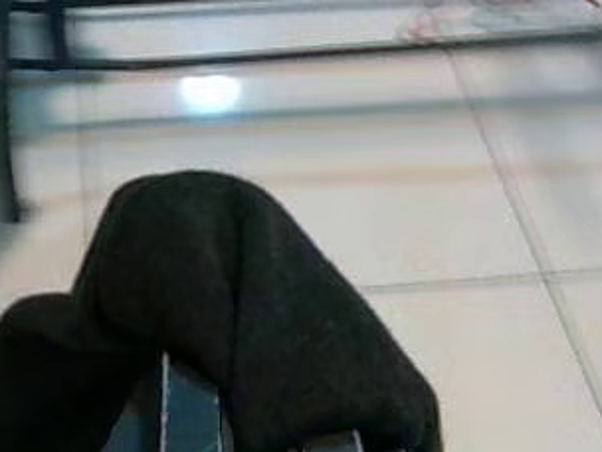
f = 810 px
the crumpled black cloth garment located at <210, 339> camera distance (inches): 3
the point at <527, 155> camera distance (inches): 43
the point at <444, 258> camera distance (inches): 38
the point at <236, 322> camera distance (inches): 4
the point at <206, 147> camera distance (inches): 40
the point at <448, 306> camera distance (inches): 37
